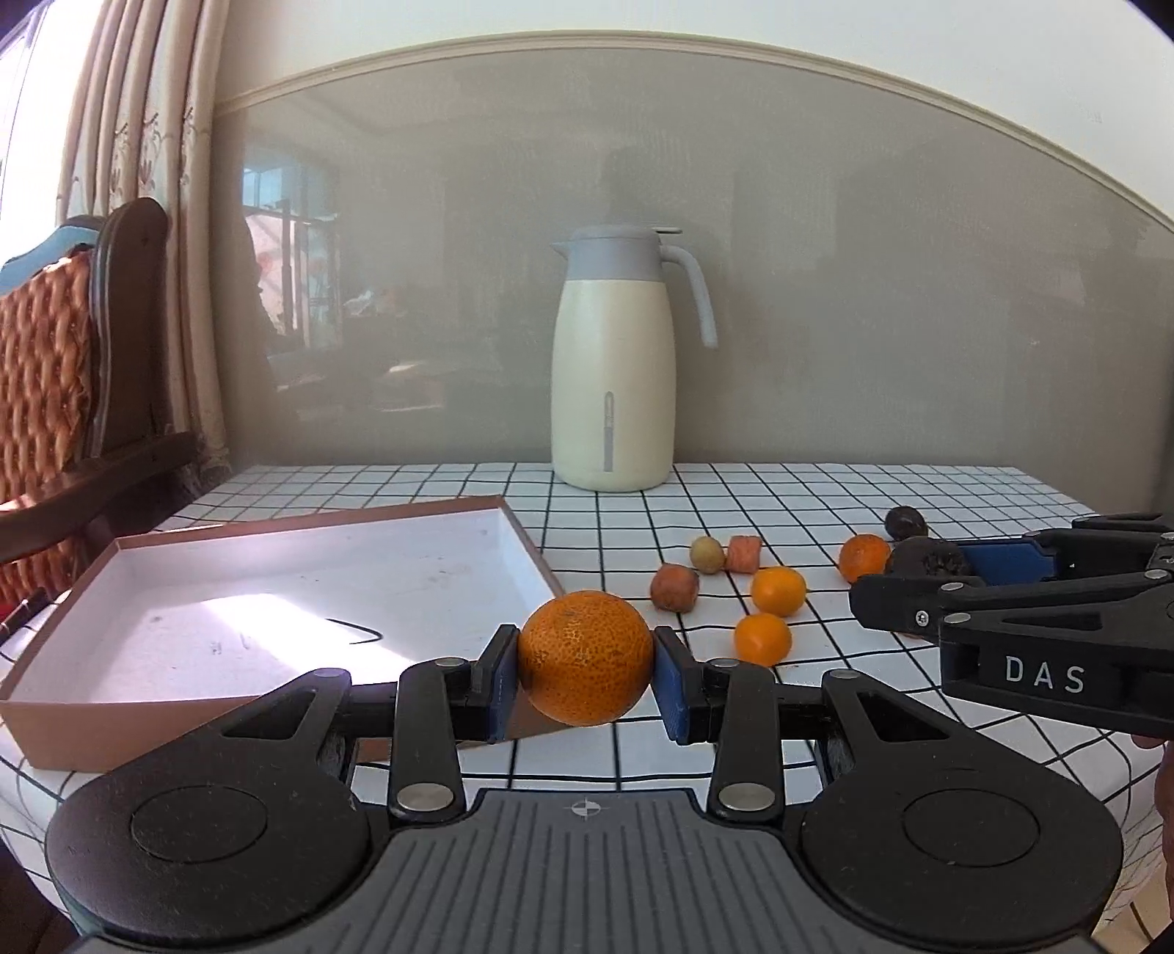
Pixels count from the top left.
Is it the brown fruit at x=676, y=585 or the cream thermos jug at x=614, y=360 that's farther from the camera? cream thermos jug
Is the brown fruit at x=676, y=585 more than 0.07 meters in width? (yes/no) No
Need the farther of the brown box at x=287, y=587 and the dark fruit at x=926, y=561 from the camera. brown box
